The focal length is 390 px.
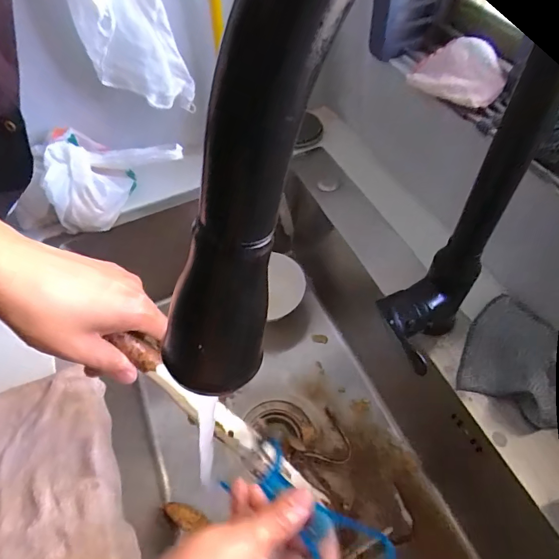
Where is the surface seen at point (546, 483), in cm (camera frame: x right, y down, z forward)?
(23.7, 18.1, 35.0)

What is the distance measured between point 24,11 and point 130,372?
413 millimetres

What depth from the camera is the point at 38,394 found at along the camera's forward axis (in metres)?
0.418

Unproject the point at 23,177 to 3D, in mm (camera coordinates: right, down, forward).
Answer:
(-275, -109, 423)

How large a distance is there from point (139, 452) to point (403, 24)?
0.622 m

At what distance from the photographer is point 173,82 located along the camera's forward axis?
1.522 feet

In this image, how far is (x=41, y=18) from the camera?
0.428 metres

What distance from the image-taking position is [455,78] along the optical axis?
35.2 cm

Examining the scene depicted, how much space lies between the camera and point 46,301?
9.65 inches

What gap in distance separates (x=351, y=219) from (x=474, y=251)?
263mm

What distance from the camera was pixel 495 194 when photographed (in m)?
0.265

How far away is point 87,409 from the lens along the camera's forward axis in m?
0.413

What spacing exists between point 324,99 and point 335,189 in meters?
0.141

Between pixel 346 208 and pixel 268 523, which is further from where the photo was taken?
pixel 346 208

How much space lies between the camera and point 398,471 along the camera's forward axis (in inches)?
20.00

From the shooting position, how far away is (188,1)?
483 mm

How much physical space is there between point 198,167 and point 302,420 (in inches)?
15.55

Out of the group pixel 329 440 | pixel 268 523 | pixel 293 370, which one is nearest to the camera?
pixel 268 523

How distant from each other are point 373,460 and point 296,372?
173 millimetres

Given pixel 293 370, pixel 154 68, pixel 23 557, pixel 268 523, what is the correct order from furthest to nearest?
1. pixel 293 370
2. pixel 154 68
3. pixel 23 557
4. pixel 268 523

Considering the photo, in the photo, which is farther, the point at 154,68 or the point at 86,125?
the point at 86,125

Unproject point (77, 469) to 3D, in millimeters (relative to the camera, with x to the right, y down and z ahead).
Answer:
(-193, 182, 376)
